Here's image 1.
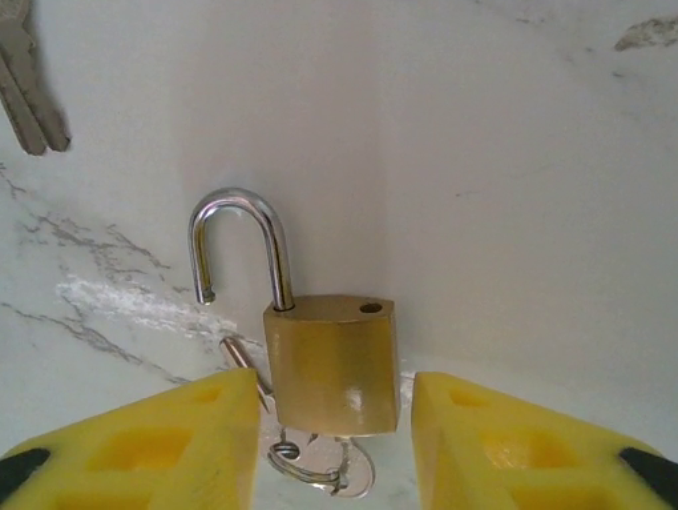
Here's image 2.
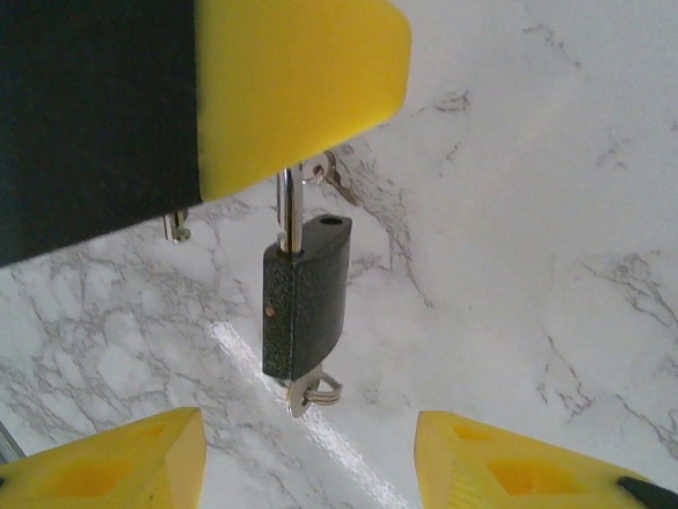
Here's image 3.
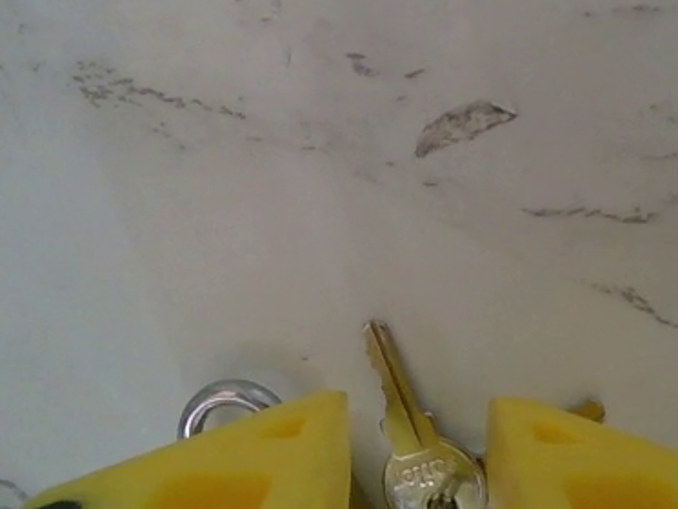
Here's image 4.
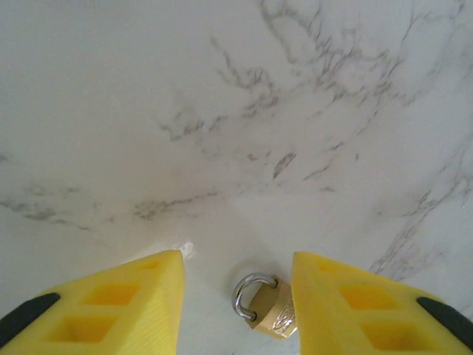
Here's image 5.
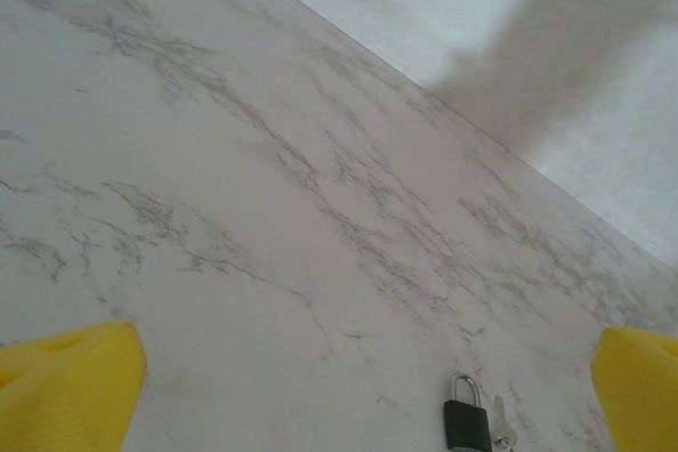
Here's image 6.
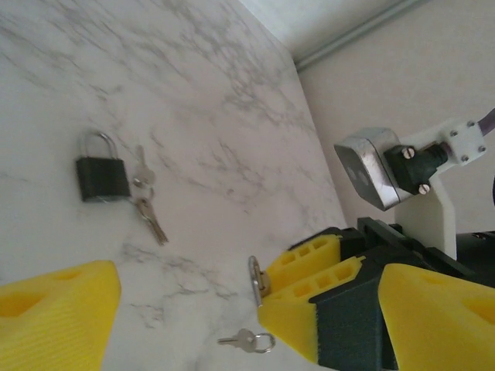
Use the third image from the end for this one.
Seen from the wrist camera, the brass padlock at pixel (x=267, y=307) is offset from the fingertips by 0.013 m to the right.
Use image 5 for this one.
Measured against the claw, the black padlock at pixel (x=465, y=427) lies right.
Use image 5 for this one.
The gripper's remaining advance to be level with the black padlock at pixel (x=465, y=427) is 0.105 m.
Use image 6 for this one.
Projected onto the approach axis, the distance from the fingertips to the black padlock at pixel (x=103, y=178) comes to 0.100 m.
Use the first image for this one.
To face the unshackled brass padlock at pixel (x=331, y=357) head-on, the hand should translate 0.001 m to the left and 0.005 m up.
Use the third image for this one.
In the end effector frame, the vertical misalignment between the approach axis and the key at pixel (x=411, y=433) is 0.008 m down.
